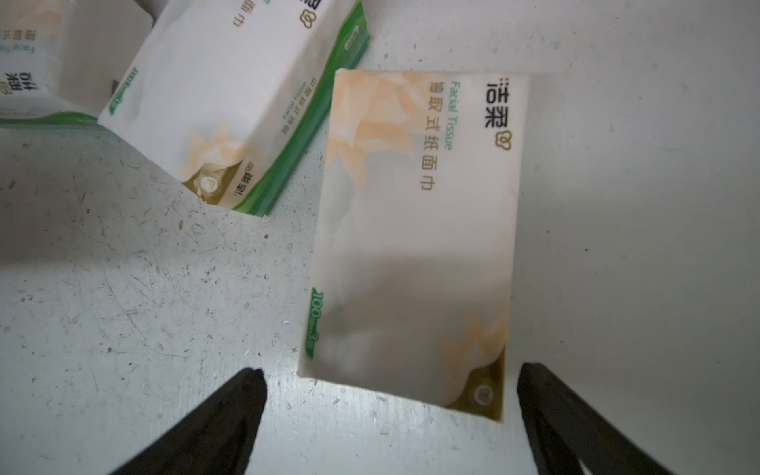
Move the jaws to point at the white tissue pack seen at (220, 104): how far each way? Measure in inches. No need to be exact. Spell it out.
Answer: left by three inches, up by three inches
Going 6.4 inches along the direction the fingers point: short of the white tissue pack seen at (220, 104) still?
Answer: nope
